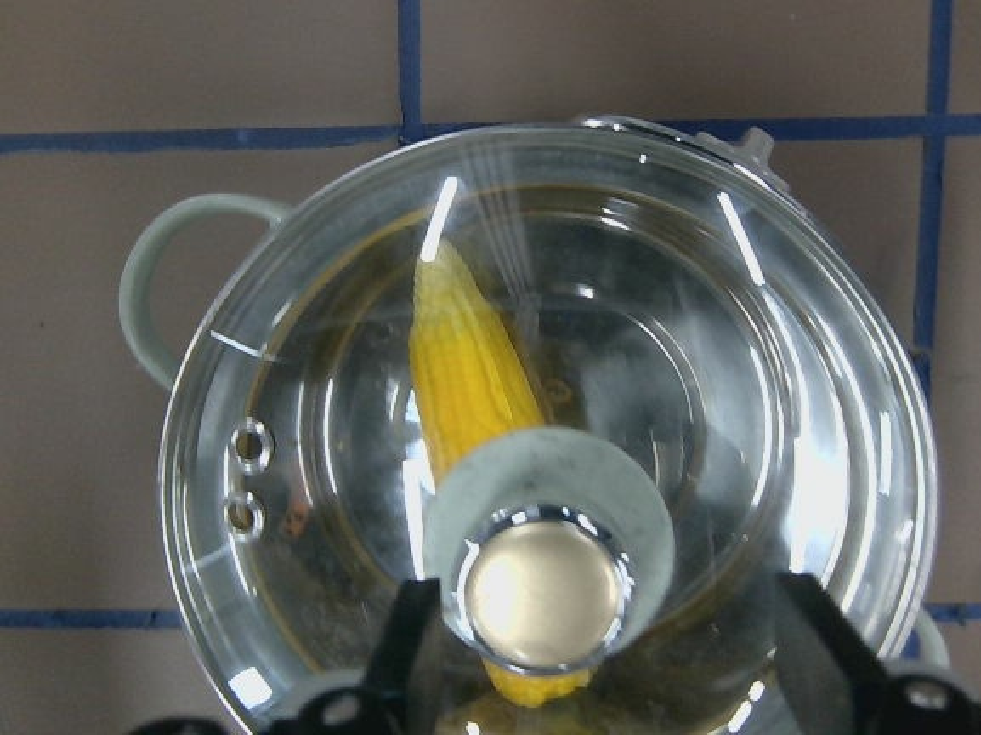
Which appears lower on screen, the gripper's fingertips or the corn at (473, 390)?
The gripper's fingertips

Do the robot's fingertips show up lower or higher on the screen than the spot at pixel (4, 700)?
Higher

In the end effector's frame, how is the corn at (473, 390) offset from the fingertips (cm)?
4.0 cm left, 2.3 cm up, 13.5 cm forward

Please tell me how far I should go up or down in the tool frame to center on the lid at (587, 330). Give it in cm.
4.2 cm up

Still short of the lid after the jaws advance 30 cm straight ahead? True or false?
False

